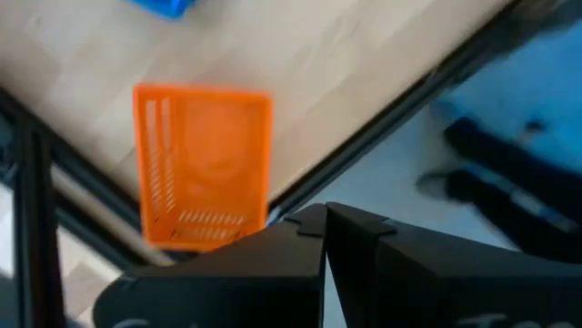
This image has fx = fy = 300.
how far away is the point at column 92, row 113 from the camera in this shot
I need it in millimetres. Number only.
331
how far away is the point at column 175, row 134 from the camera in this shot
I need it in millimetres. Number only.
339
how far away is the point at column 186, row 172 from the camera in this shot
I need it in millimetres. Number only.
359
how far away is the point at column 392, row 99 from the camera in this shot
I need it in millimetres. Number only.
355
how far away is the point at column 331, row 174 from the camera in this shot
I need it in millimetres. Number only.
381
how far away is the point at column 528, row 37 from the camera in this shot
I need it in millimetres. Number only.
317
